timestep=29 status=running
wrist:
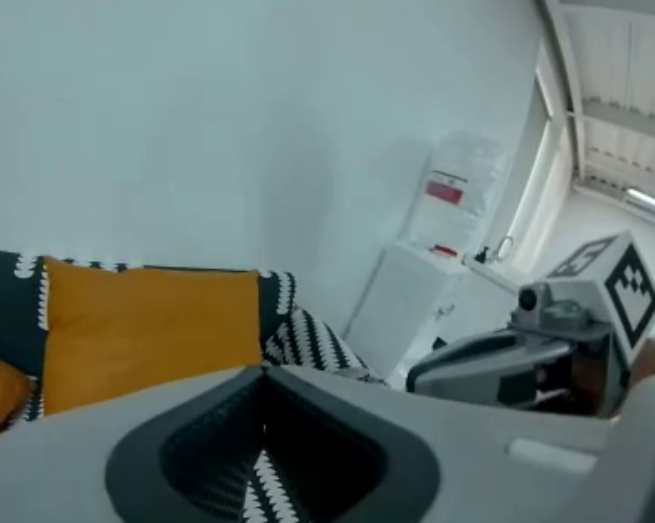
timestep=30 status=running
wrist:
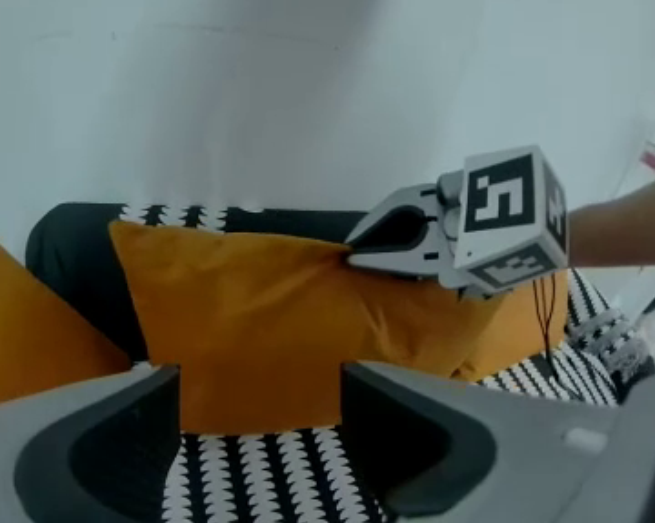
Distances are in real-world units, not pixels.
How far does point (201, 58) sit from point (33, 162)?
roughly 33 cm
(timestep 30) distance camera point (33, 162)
roughly 27 cm
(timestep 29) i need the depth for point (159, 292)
roughly 52 cm
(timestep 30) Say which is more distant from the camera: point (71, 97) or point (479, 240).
point (71, 97)
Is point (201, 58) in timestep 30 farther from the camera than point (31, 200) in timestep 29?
no
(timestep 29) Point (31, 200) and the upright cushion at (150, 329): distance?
roughly 40 cm
